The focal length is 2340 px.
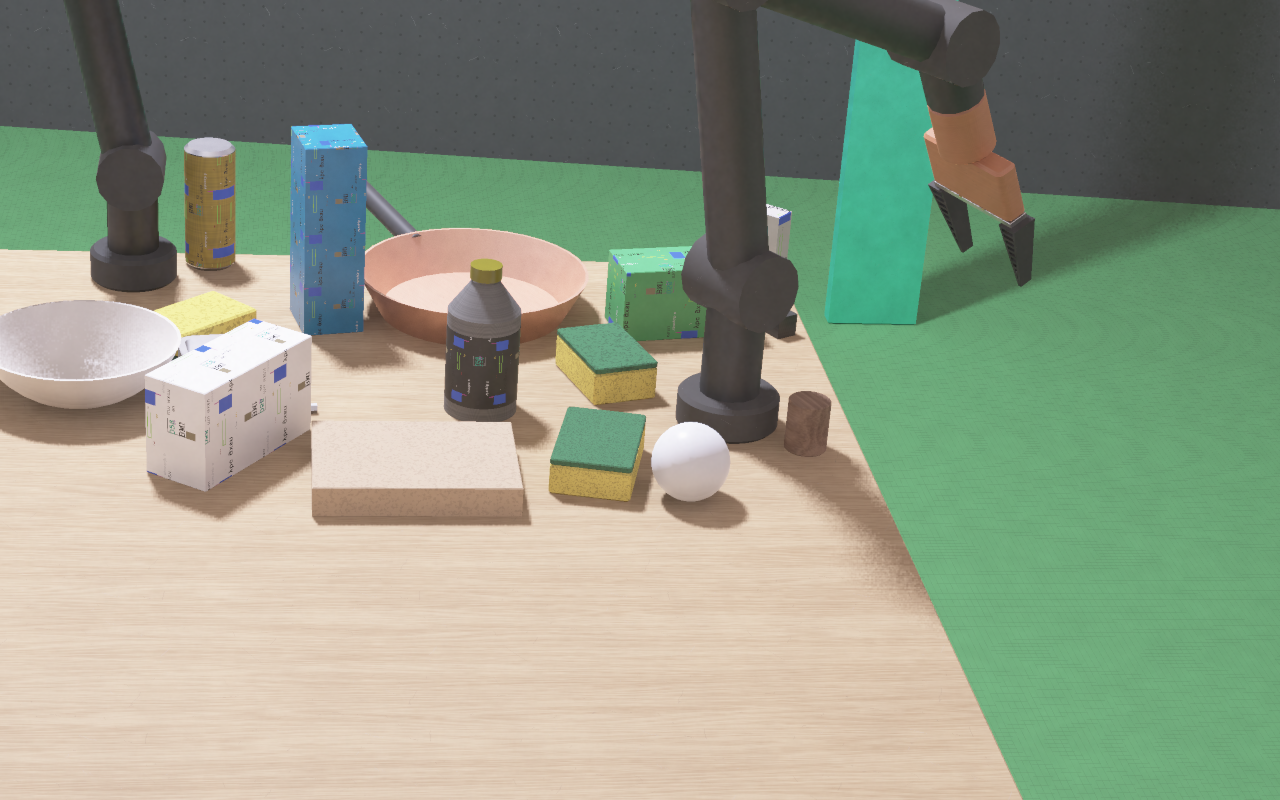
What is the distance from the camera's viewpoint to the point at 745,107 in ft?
6.74

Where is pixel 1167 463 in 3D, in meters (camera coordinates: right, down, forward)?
(0.978, 0.118, 4.330)

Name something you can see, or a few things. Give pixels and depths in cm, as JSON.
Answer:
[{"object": "sponge", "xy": [606, 363], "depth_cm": 224.8}, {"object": "cylinder", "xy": [807, 423], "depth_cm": 216.7}]

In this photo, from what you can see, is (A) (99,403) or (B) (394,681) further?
(A) (99,403)

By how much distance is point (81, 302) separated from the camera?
2261mm

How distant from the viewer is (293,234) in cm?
235.8

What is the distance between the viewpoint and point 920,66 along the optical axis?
7.281 feet

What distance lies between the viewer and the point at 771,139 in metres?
5.58

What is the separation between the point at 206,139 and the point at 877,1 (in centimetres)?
76.3

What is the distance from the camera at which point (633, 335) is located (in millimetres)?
2394

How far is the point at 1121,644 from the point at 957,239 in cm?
146.1

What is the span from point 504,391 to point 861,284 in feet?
8.75

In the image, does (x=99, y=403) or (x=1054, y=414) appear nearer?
(x=99, y=403)

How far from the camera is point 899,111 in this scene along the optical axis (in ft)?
15.20

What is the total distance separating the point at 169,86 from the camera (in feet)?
18.10

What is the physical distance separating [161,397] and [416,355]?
1.196ft

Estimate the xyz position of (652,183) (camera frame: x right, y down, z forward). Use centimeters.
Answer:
(3.0, -51.1, 551.5)

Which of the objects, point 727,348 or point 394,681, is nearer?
point 394,681
